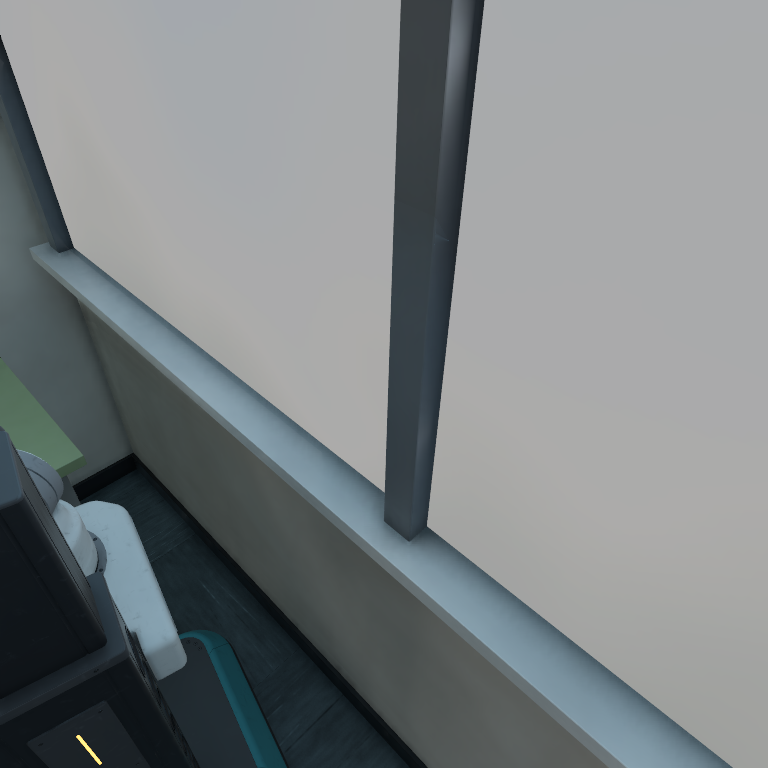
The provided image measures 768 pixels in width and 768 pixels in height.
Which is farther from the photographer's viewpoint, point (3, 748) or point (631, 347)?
point (3, 748)

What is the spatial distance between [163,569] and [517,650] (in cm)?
139.8

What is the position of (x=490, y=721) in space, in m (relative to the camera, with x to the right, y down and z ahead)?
(0.180, 0.572, 1.016)

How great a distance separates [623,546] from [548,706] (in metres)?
0.23

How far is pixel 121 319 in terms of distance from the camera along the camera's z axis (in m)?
1.21

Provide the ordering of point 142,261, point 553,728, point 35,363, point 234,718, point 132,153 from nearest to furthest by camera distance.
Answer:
point 553,728
point 132,153
point 142,261
point 234,718
point 35,363

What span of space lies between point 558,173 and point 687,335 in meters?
0.15

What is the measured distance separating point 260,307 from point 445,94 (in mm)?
512

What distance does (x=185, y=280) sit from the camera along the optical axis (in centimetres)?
104.8

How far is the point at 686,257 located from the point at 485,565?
493mm

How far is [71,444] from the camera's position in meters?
1.11

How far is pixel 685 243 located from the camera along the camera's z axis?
0.41 meters

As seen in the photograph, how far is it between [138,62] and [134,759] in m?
0.92

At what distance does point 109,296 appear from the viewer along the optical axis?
127.1 centimetres

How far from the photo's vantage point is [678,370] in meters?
0.46

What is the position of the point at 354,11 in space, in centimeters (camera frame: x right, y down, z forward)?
(-2.6, -32.4, 52.2)

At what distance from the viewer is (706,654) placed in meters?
0.57

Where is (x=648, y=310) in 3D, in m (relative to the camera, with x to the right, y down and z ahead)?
(0.200, -0.056, 0.454)

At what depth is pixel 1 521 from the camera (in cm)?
47.8

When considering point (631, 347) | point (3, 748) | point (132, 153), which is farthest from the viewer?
point (132, 153)

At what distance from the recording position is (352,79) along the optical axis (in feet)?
1.83

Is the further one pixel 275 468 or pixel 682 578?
pixel 275 468

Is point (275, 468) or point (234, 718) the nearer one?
point (275, 468)
